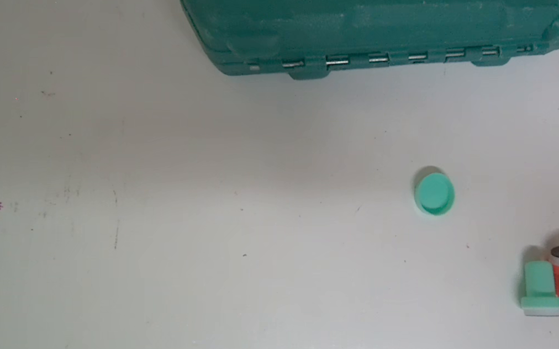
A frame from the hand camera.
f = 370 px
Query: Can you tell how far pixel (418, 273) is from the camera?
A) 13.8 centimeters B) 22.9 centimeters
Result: B
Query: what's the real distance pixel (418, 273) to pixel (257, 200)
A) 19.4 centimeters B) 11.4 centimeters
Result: B
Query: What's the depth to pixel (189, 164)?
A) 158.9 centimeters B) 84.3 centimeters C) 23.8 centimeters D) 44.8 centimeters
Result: C
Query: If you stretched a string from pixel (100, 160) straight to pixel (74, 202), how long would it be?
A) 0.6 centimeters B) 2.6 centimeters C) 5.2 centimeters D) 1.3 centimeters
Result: B
